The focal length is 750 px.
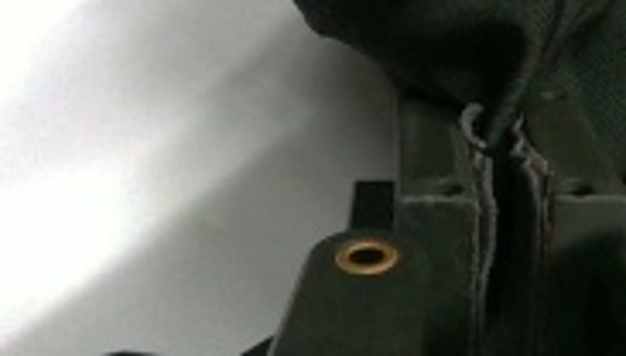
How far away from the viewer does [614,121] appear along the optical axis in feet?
0.52

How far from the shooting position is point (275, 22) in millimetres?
154

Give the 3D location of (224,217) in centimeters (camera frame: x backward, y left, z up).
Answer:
(-13.7, 1.5, -0.7)

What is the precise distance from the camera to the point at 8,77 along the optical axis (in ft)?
0.46

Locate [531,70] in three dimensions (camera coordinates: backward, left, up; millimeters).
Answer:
(-100, -31, 15)

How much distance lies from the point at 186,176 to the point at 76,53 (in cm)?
3.2

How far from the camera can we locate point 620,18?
0.534 ft

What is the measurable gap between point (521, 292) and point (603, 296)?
0.036 ft

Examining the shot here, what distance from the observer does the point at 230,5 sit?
0.503 feet

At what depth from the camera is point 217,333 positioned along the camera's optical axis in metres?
0.13

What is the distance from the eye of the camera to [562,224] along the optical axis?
77 mm

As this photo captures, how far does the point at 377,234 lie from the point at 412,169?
0.01 meters

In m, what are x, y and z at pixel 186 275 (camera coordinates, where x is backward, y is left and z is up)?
(-0.132, 0.021, -0.016)

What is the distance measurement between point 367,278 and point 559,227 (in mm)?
22

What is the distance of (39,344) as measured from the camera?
0.410ft

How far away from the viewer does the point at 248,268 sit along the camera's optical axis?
0.13 metres
